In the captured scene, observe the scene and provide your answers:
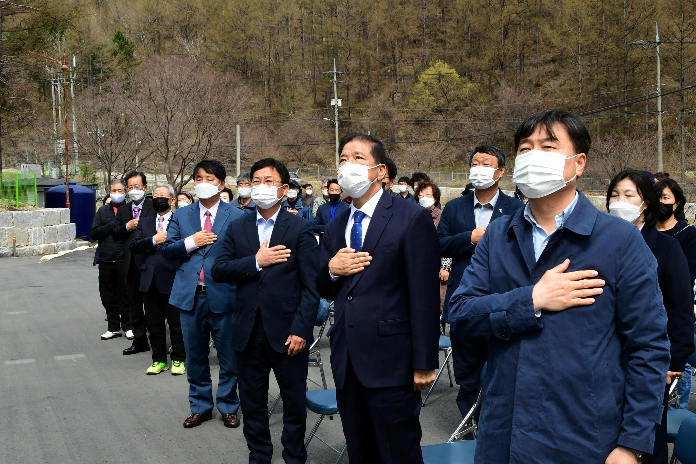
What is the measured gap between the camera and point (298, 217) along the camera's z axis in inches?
176

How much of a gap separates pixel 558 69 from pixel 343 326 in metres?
64.7

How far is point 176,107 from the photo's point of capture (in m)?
33.5

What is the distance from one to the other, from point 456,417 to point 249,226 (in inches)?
99.7

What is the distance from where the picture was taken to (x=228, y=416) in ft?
17.1

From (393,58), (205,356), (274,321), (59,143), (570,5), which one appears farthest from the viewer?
(393,58)

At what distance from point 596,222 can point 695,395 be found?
15.5 ft

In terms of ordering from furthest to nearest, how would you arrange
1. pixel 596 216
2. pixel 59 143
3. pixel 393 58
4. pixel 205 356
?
pixel 393 58, pixel 59 143, pixel 205 356, pixel 596 216

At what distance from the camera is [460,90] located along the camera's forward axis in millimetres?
64688

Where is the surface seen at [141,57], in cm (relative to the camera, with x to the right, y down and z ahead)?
(-1949, -1648, 5675)

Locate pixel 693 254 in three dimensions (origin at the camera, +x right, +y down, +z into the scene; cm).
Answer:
(264, 17, 459)

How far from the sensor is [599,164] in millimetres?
39500

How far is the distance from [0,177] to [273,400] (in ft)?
65.6

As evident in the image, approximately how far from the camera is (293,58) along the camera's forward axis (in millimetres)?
78312

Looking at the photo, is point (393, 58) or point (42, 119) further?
point (393, 58)

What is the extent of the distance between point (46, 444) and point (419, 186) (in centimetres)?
516

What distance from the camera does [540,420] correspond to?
2027 millimetres

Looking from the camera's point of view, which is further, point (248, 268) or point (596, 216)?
point (248, 268)

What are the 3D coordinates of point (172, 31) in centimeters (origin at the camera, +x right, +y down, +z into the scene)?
(-2021, -2304, 6912)

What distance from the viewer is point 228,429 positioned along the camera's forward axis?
17.0 ft

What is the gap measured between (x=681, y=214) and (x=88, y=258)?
656 inches

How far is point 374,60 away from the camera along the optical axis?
77125 mm

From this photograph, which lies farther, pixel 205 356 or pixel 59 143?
pixel 59 143
